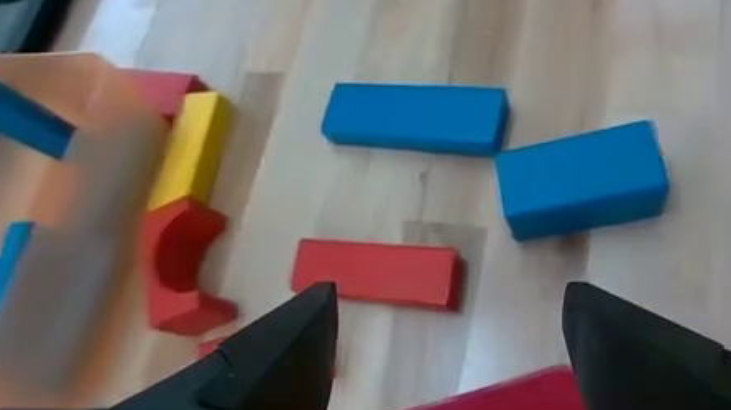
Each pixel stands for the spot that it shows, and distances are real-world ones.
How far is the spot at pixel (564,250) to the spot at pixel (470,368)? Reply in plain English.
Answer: Roughly 6.2 centimetres.
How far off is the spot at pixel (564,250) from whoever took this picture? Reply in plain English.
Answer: Its depth is about 21.6 centimetres.
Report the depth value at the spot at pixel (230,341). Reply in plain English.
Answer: Roughly 7.9 centimetres.
